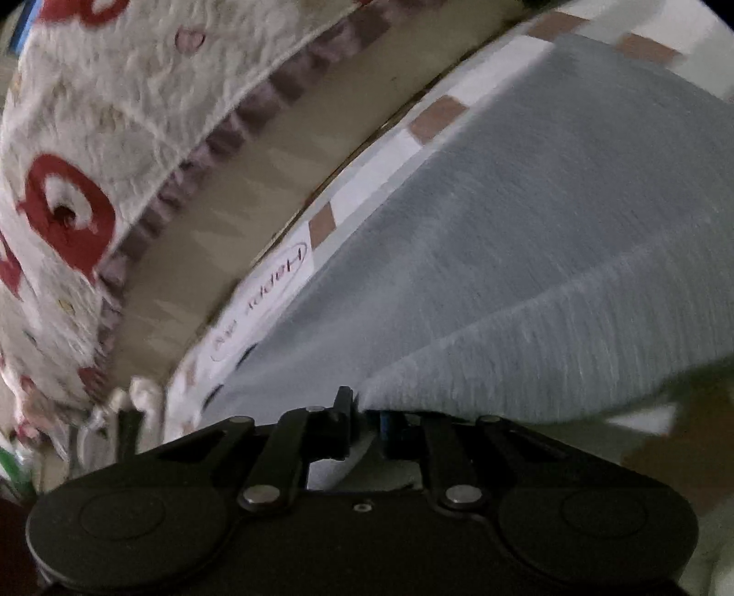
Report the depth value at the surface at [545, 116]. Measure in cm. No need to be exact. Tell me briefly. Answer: Looking through the camera, the surface at [545, 116] is about 19 centimetres away.
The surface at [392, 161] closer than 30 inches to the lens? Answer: yes
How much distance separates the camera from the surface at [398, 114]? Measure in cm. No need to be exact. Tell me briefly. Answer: The range from the camera to the surface at [398, 114] is 38 centimetres.
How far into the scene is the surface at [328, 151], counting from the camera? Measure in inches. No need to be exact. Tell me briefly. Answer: Looking through the camera, the surface at [328, 151] is about 17 inches away.
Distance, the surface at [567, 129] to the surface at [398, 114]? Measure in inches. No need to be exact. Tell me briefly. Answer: From the surface at [567, 129] to the surface at [398, 114] it is 10 inches.
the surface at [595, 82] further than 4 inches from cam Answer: yes
